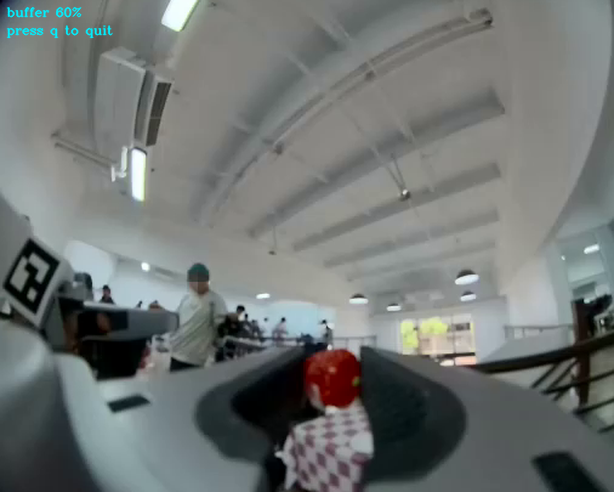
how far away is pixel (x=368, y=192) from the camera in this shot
11.2 ft

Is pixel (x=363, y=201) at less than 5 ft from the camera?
No

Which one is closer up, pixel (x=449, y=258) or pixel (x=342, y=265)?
Pixel (x=449, y=258)

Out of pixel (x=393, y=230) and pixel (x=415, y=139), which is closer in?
Pixel (x=415, y=139)

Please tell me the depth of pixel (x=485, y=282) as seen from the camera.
14.1 ft

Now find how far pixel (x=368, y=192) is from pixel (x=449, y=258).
12.0 ft

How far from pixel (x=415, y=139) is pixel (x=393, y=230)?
9.0 ft

